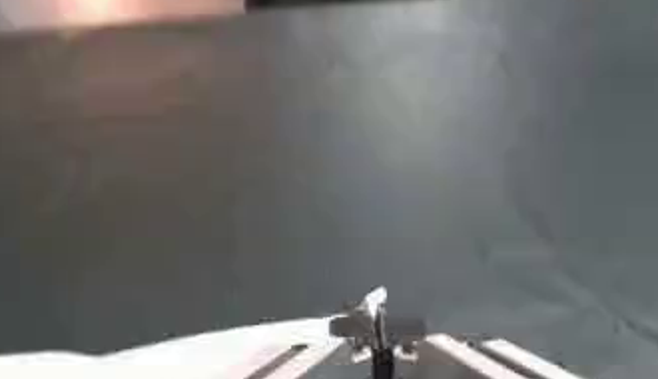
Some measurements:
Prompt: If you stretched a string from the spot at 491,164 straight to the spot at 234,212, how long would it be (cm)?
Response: 12.4

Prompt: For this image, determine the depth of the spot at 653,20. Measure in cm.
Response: 43.6

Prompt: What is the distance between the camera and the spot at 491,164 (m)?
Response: 0.311

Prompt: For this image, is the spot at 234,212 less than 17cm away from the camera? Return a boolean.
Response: false

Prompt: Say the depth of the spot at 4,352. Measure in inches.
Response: 9.3

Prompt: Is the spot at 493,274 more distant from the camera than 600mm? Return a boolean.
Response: false

